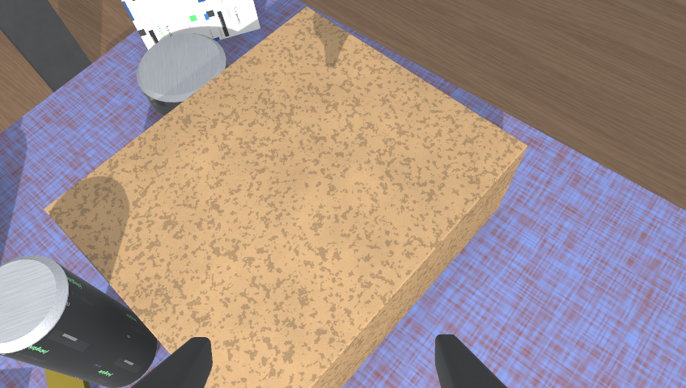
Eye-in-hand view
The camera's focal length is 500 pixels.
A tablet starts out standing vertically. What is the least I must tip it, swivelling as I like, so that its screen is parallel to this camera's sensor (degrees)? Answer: 61
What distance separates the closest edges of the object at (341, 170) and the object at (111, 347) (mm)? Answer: 8
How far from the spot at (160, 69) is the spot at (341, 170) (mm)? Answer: 238
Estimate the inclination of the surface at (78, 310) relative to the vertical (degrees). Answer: 0
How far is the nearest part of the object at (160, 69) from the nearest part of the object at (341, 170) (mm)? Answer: 49
